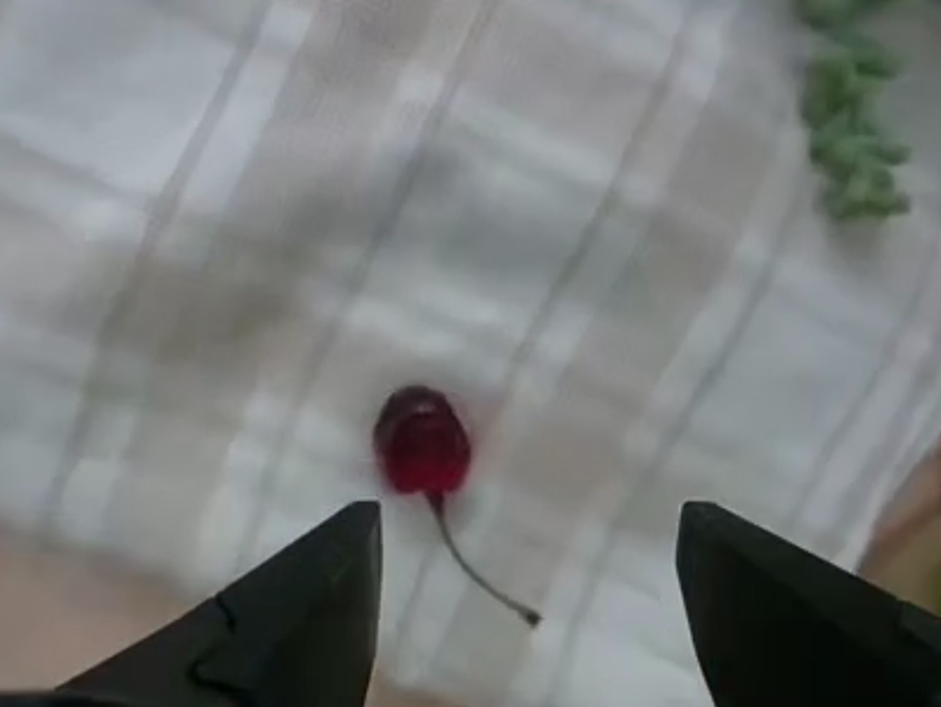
**Is the white cloth seen at x=147, y=211 positioned to the left or right of the gripper in this frame?**
left

**If we only count the gripper's forward direction, how far is the white cloth seen at x=147, y=211 from the fingertips (cm)? Digits only.**
5.0

**What distance along the pointing axis separates the jaws from the thin stem seen at x=526, y=613 (cm)? Digits only.**
5.1

